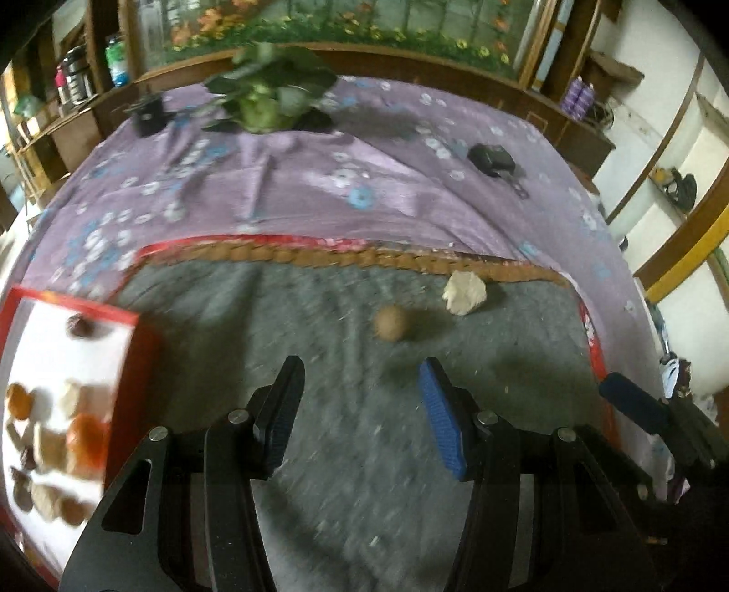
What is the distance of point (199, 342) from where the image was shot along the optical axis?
0.495 ft

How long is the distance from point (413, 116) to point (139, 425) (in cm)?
47.4

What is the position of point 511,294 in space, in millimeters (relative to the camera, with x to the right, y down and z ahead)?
(116, -2, 195)

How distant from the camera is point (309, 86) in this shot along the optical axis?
0.228m

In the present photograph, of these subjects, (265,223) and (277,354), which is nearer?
(277,354)

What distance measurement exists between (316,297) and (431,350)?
0.261 feet

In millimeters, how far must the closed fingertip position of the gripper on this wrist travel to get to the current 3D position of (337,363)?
31

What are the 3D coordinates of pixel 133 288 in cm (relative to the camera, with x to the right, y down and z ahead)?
(-17.0, -0.7, 16.0)

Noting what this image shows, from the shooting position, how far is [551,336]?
182 mm

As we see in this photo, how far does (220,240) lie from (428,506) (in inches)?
8.63

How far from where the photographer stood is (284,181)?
0.239 m

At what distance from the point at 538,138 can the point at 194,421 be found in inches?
25.26

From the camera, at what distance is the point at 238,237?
18.8cm

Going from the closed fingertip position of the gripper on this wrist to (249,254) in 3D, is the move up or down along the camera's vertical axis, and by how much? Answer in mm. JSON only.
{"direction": "up", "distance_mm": 65}

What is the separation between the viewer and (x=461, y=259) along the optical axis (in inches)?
8.01

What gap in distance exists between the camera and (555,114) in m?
0.859

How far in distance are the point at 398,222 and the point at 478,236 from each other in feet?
0.229

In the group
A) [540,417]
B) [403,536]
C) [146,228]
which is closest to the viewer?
[403,536]

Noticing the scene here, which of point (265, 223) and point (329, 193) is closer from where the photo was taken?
point (265, 223)

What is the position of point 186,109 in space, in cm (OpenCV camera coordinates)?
(-30.3, -32.7, 33.3)

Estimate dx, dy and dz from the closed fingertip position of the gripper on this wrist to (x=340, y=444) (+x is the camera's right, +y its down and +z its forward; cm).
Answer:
(-1.1, 4.4, 0.5)

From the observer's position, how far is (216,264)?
176 mm

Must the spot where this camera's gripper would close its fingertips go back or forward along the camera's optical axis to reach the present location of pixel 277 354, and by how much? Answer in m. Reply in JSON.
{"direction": "forward", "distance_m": 0.026}

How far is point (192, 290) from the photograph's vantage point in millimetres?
166

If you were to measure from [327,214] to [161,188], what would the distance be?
19.2 cm

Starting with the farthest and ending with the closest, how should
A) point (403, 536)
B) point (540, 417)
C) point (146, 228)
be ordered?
point (146, 228), point (540, 417), point (403, 536)

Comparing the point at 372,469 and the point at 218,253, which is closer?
the point at 372,469
